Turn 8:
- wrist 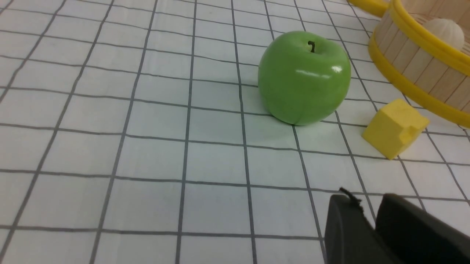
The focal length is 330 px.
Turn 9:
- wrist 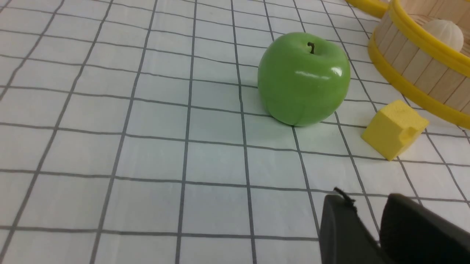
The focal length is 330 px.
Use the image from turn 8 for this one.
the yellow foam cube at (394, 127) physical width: 4.0 cm.
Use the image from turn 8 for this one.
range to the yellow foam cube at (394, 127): 28.1 cm.
